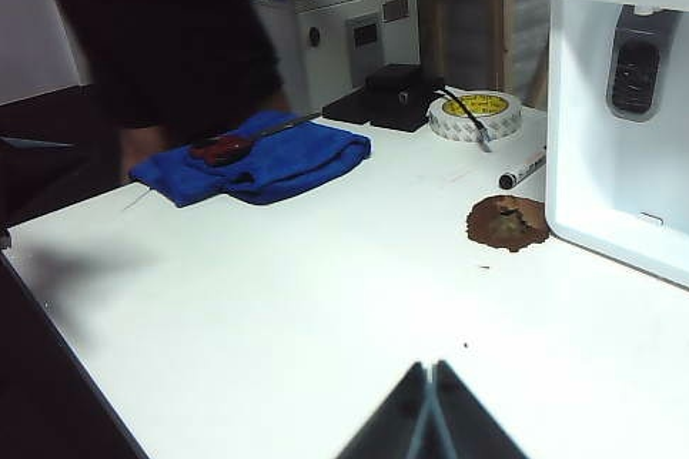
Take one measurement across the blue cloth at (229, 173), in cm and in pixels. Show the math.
Actual size ≈ 24.5 cm
Edge pixels: (154, 188), (370, 146)
Size in the image = √((370 - 154)² + (188 - 146)²) = 220 px
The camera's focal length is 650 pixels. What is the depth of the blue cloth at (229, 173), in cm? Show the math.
Depth = focal length × actual size / size in the image = 650 × 24.5 / 220 = 72.4 cm
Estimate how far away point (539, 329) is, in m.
0.471
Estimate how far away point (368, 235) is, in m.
0.606
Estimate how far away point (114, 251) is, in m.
0.626
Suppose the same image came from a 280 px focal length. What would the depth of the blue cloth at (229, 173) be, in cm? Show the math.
Depth = focal length × actual size / size in the image = 280 × 24.5 / 220 = 31.2 cm
